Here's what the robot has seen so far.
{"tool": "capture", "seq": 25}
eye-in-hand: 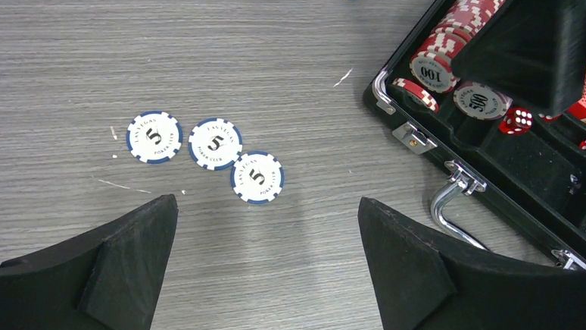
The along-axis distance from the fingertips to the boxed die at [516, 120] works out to 115 mm.
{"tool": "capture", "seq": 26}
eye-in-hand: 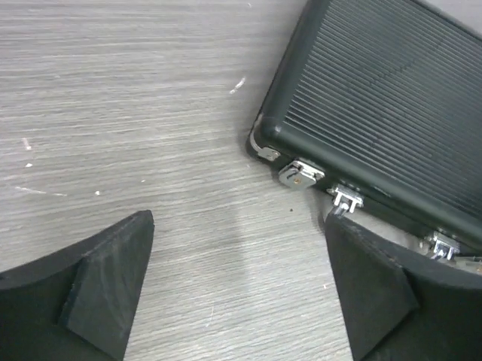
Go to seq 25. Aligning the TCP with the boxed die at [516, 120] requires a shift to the right.
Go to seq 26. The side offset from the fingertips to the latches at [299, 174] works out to 48 mm to the right.
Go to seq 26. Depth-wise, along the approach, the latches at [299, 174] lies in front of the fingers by 92 mm.
